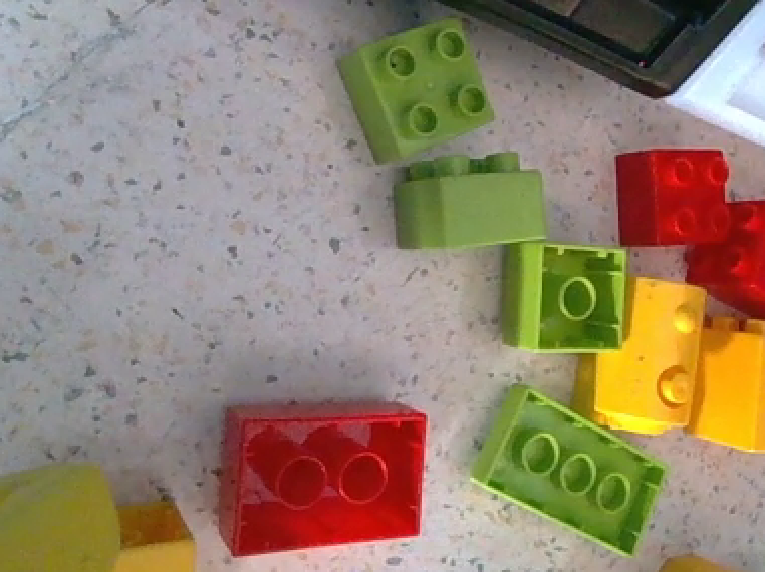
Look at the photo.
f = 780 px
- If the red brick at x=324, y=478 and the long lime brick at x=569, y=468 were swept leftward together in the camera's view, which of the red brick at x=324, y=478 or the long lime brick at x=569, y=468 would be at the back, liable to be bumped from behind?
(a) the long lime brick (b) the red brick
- (a)
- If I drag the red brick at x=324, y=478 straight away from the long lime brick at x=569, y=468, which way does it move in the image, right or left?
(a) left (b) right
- (a)
